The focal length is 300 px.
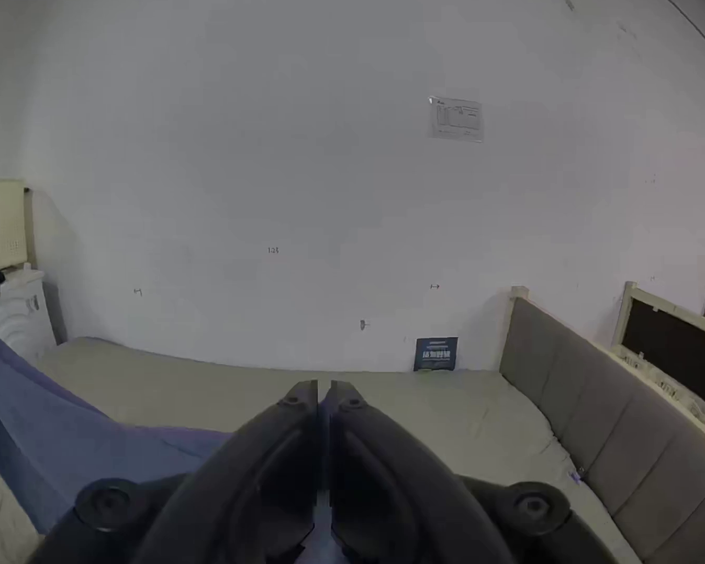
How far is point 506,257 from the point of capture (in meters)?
1.10

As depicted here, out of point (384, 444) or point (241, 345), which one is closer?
point (384, 444)

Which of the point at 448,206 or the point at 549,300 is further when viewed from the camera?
the point at 549,300

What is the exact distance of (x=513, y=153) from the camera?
0.99 m

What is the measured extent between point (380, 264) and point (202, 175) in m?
0.75

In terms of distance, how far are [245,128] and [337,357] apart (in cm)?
95.3

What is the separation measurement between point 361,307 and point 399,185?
47.1cm

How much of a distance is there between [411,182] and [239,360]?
978 millimetres

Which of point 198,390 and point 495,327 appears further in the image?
point 495,327

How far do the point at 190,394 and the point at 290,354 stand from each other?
0.42m

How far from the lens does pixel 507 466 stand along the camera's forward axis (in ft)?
2.02

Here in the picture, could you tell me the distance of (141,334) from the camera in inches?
44.32

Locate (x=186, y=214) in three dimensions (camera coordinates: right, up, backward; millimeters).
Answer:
(-641, 251, -1007)

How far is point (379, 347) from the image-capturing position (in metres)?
1.17

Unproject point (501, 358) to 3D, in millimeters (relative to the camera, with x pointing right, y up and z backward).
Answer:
(625, -330, -1138)

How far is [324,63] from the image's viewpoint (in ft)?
2.90

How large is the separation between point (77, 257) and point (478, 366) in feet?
6.42

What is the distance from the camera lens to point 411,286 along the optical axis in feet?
3.65

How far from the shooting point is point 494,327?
117.3 cm

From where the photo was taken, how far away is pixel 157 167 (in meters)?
0.95

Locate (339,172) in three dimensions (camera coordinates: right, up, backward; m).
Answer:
(-0.043, 0.383, -0.996)
